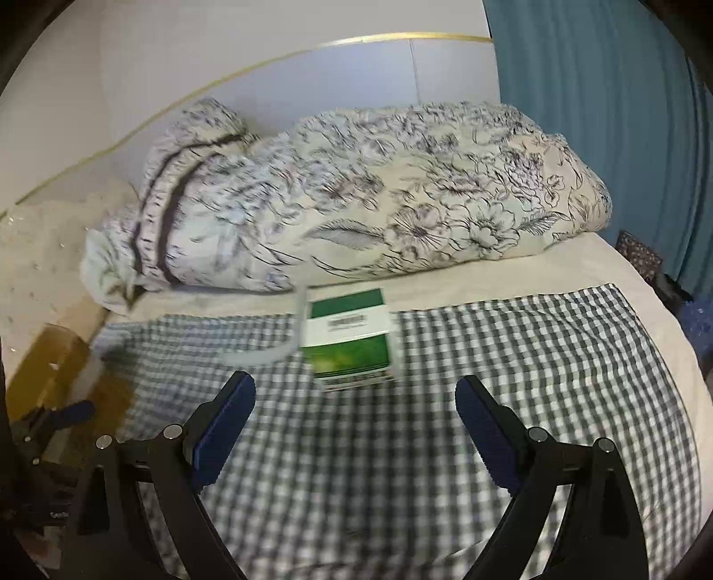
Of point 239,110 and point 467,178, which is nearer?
point 467,178

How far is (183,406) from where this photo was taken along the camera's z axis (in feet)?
0.973

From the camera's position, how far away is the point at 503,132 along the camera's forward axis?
0.451 meters

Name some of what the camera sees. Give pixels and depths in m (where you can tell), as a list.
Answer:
- rolled floral duvet (357, 210): 0.403 m
- checked cloth (490, 379): 0.259 m
- curved white strip (276, 350): 0.350 m
- teal curtain (602, 112)
- cardboard box (54, 370)

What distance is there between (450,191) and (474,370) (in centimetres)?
28.7

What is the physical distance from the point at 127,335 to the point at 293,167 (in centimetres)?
44.5

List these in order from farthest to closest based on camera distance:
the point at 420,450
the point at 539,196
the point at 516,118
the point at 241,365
1. the point at 516,118
2. the point at 539,196
3. the point at 241,365
4. the point at 420,450

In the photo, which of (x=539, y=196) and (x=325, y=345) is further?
(x=539, y=196)

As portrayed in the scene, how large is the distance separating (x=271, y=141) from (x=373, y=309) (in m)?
0.614

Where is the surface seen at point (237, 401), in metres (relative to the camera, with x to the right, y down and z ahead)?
(-0.045, 0.038, 0.091)

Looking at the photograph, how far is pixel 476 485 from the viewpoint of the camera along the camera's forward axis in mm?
182

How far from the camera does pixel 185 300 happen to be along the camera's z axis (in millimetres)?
529

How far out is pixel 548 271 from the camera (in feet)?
1.233

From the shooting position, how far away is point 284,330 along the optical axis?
38.5 centimetres

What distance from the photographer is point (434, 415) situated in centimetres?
24.9

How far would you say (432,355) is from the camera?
0.309m

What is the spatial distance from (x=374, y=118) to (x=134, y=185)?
156.8 centimetres

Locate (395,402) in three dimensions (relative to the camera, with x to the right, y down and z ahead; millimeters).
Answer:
(40, 107, 270)
